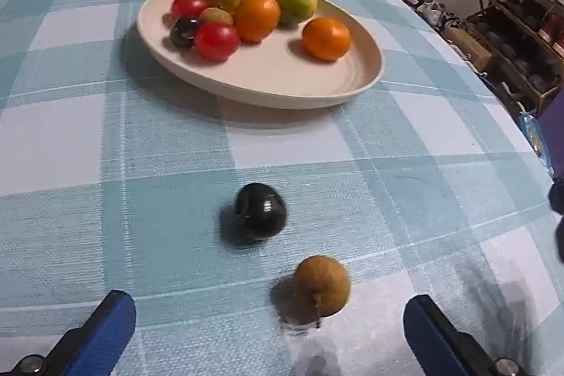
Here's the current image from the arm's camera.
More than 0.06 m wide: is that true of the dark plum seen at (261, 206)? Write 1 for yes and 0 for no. 0
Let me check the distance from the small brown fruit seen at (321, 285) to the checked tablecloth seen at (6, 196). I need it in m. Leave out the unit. 0.19
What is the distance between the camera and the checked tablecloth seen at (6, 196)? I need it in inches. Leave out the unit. 6
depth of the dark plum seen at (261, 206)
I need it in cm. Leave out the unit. 17
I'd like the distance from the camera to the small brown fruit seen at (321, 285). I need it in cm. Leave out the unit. 15
